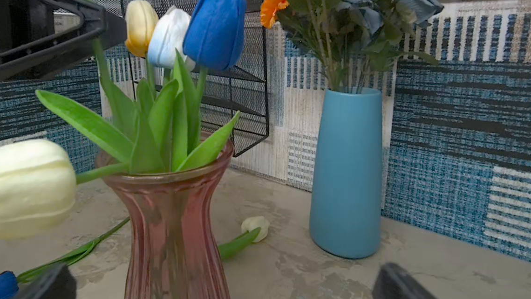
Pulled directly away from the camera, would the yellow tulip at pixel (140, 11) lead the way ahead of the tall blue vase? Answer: no
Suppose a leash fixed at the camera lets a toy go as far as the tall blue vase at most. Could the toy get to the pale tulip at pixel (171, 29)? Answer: yes
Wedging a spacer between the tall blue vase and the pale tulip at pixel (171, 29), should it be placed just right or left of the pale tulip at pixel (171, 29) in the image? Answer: right
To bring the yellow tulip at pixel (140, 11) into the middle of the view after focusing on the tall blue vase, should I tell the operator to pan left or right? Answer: left
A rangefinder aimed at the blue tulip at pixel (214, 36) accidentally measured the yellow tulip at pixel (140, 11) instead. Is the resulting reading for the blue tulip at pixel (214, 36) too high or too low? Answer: too high
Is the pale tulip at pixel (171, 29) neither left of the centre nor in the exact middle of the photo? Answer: no
